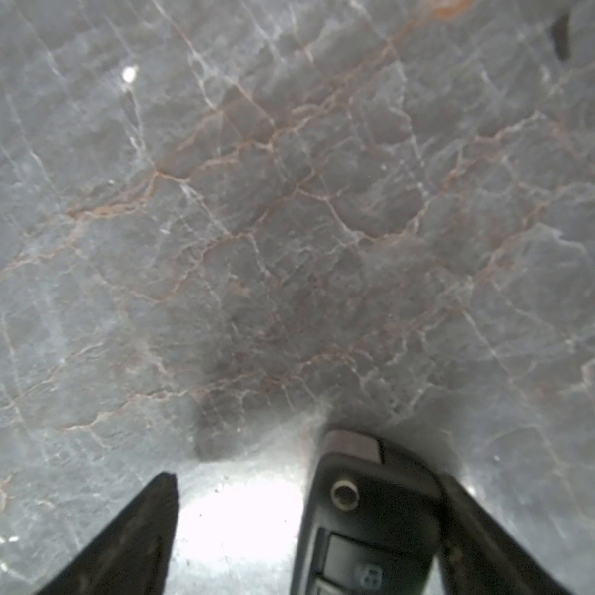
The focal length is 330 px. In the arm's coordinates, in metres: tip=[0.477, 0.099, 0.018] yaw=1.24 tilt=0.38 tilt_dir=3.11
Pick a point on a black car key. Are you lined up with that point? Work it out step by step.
Black car key: pixel (369, 520)
Where the gripper would land: (310, 487)
Error right in the picture ≈ 0.016 m
Error up in the picture ≈ 0.005 m, ignoring height (the point only appears below the landing spot because of the viewpoint)
Picture right, in the arm's axes = (cos(yaw), sin(yaw)) = (cos(1.24), sin(1.24)) = (0.325, 0.946)
Picture up, in the arm's axes = (-sin(yaw), cos(yaw)) = (-0.946, 0.325)
Move = error right × picture right + error up × picture up = 0.016 × (0.325, 0.946) + 0.005 × (-0.946, 0.325) = (0.000, 0.017) m
New position = tip + move = (0.477, 0.099) + (0.000, 0.017) = (0.477, 0.116) m
Distance to move = √(0.000² + 0.017²) = 0.017 m
Lined up (within 0.02 m)? 0.017 < 0.02, so yes
